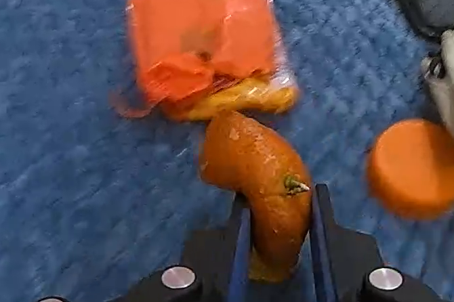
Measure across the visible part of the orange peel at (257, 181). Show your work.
Physical size ~ 4.8 cm
Opposite edges: (223, 110), (297, 262)
Size in the image = sqrt((297 - 223)**2 + (262 - 110)**2) = 169 px
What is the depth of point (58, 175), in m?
0.140
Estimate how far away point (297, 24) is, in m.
0.206
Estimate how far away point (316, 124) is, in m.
0.168
